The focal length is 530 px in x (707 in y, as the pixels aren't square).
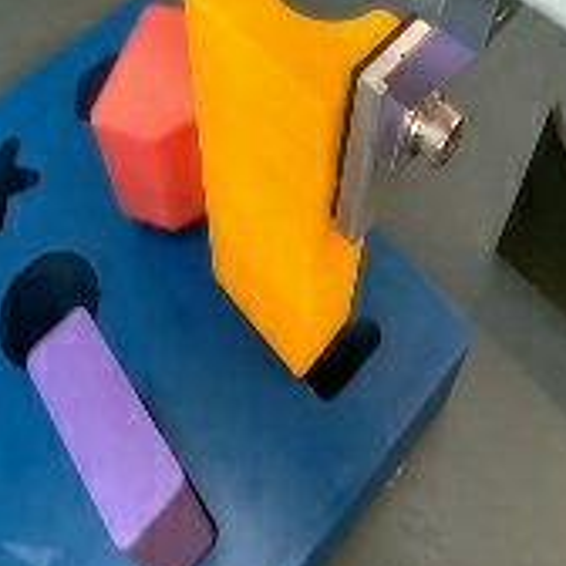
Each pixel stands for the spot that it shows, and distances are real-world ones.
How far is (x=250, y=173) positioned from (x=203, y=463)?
8.7 centimetres

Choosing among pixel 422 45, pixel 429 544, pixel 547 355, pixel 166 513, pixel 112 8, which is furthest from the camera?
pixel 112 8

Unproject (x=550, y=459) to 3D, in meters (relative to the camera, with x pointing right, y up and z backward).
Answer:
(0.114, -0.056, -0.234)

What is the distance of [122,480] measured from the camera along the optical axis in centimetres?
13.4

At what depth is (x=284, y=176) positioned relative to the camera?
0.128 meters

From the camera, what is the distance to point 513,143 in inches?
11.98

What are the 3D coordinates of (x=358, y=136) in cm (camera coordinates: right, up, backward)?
(1.6, 2.3, -10.9)

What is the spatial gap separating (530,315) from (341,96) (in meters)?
0.192

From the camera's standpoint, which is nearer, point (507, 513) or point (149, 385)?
point (149, 385)

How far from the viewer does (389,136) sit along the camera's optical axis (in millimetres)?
103

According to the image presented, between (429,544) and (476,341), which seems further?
(476,341)

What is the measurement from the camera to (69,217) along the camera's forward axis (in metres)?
0.232

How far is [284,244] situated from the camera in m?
0.143

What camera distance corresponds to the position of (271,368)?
0.201m

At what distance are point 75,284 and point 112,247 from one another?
0.028 m

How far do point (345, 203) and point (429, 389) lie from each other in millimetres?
94

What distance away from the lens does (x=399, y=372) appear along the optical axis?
19.8cm

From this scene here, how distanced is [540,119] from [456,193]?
6.9 cm

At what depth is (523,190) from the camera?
0.795 feet

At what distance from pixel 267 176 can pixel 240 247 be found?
0.033 m

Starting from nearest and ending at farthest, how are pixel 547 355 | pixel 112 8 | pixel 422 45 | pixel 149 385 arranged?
pixel 422 45 < pixel 149 385 < pixel 547 355 < pixel 112 8

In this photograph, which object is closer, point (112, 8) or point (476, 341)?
point (476, 341)

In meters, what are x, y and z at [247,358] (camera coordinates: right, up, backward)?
(-0.014, -0.021, -0.202)
